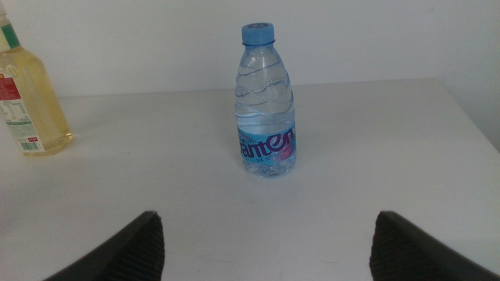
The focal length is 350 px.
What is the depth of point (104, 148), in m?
0.512
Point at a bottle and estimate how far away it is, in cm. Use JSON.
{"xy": [264, 108], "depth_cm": 35.7}
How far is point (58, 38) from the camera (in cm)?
64.7
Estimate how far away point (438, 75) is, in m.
0.597
